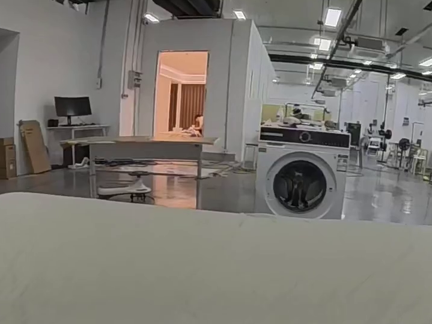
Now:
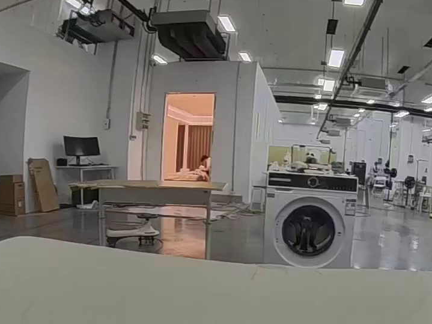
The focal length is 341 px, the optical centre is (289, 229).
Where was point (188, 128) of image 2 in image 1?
[181, 87]
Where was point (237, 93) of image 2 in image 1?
[230, 51]
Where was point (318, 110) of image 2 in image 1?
[314, 69]
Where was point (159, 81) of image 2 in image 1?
[151, 39]
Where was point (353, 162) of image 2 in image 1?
[348, 123]
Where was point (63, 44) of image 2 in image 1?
[53, 4]
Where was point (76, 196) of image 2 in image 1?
[67, 155]
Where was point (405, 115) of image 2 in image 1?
[401, 77]
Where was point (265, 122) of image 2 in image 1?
[259, 81]
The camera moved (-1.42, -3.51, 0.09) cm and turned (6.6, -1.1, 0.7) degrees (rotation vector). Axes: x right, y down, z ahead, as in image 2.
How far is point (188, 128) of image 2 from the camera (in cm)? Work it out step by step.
In image 1: (181, 87)
Lens distortion: too large to triangulate
Depth by eye ≈ 723.3 cm
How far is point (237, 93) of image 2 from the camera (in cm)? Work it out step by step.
In image 1: (230, 51)
Lens distortion: too large to triangulate
Depth by eye ≈ 663.7 cm
